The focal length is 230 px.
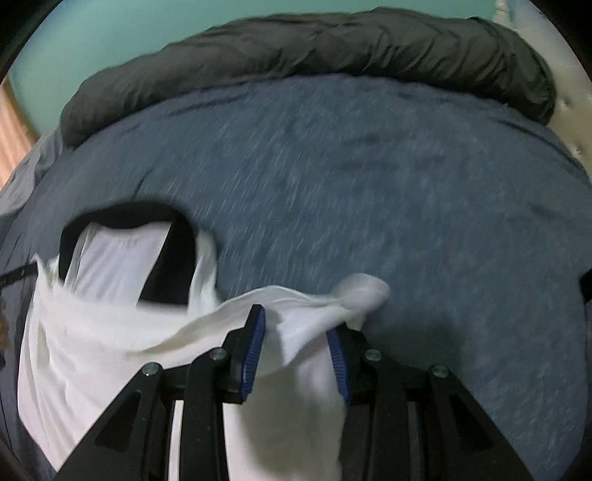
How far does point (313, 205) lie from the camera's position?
0.206 metres

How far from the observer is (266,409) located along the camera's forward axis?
0.389 feet

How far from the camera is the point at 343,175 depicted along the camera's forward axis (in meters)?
0.225

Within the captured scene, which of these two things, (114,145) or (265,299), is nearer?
(265,299)

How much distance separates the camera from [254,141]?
27.9 cm

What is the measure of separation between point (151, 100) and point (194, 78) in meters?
0.162

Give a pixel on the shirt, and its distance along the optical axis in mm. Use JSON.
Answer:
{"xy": [111, 326], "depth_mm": 148}

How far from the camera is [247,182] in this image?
234 millimetres

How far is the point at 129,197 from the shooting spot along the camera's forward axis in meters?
0.254

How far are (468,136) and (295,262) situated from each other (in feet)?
1.185

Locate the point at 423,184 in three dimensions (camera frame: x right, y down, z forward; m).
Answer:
(0.137, -0.073, 0.210)

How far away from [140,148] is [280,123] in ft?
0.922

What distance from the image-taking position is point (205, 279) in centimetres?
16.9

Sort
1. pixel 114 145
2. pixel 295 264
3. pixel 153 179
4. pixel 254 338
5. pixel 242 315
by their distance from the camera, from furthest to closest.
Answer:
pixel 114 145 > pixel 153 179 > pixel 295 264 > pixel 242 315 > pixel 254 338

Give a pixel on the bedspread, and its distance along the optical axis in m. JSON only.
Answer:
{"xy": [407, 185], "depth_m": 0.211}

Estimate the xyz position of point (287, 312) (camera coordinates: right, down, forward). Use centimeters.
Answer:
(-0.5, 3.7, 14.0)

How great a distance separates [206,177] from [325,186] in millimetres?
142

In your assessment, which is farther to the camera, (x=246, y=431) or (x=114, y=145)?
(x=114, y=145)

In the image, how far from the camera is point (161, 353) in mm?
137

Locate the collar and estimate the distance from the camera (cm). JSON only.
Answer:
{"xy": [163, 252], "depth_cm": 15.7}
